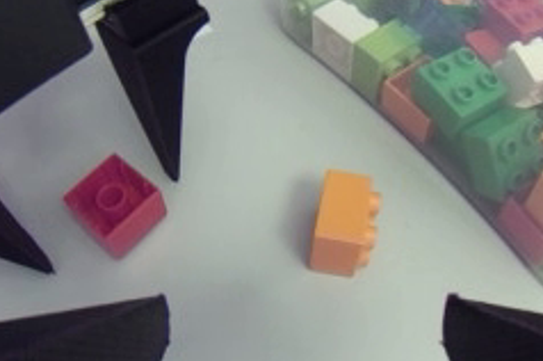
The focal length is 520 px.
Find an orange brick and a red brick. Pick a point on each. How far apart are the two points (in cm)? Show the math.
Orange brick: at (338, 220), depth ~ 19.7 cm
Red brick: at (117, 202), depth ~ 21.4 cm
Difference across the image ~ 9.5 cm
Depth difference = 21.4 - 19.7 = 1.7 cm
Distance = sqrt(difference across the image**2 + depth difference**2) = sqrt(9.5**2 + 1.7**2) = 9.7 cm
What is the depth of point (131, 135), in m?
0.255
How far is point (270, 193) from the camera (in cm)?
23.9
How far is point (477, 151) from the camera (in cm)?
21.4
